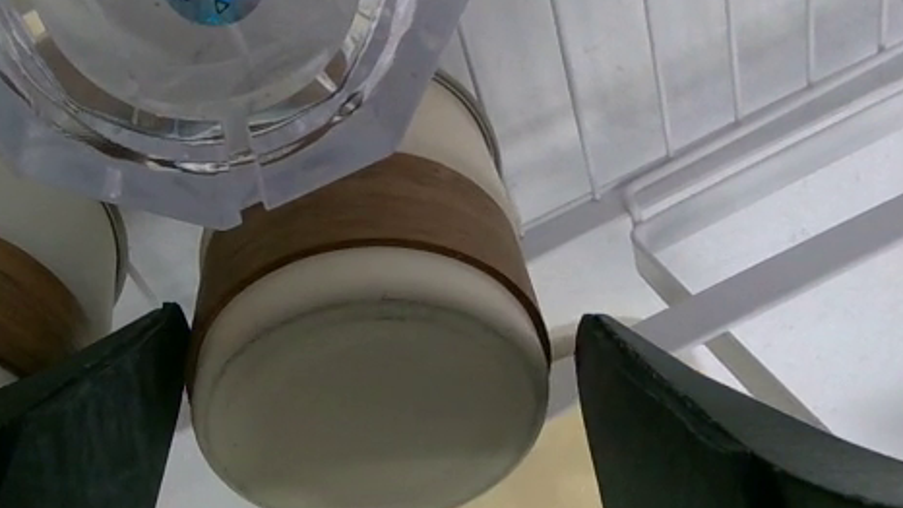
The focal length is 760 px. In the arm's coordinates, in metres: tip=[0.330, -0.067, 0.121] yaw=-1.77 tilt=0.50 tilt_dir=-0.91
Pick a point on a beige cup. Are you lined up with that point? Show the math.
Beige cup: at (367, 390)
Spot straight below the gripper: (379, 325)
Error right in the image: about -0.009 m
Error up in the image: about 0.002 m
Image right, in the arm's axes = (cos(yaw), sin(yaw)) = (cos(-1.77), sin(-1.77)) = (-0.198, -0.980)
Image up, in the arm's axes = (-sin(yaw), cos(yaw)) = (0.980, -0.198)
Move = error right * image right + error up * image up = -0.009 * (-0.198, -0.980) + 0.002 * (0.980, -0.198) = (0.004, 0.008) m
New position = tip + move = (0.330, -0.067) + (0.004, 0.008) = (0.334, -0.059) m
Distance to move = sqrt(0.004^2 + 0.008^2) = 0.009 m
Lined up (within 0.02 m)? 0.009 < 0.02, so yes
